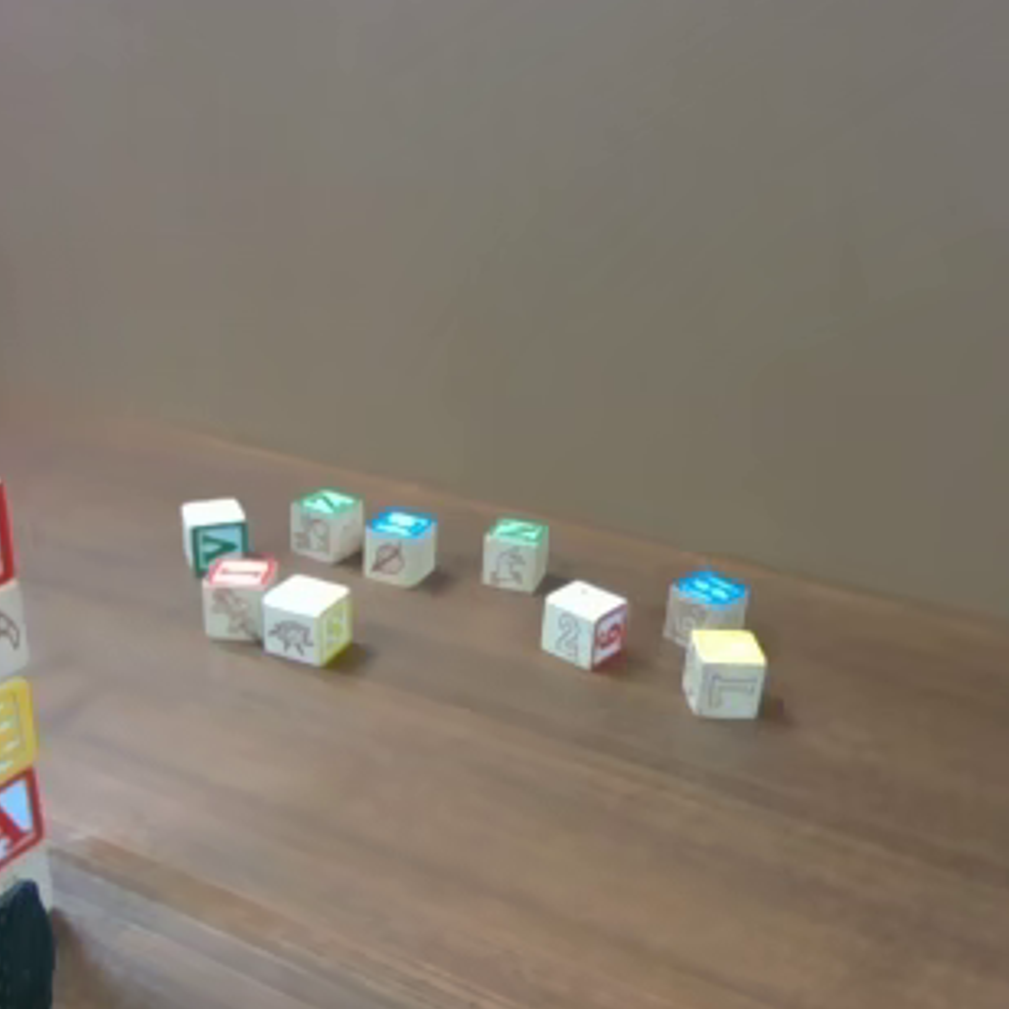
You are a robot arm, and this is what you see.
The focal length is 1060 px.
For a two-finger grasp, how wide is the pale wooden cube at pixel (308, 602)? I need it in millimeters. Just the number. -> 39
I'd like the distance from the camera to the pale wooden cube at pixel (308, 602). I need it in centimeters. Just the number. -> 49.3
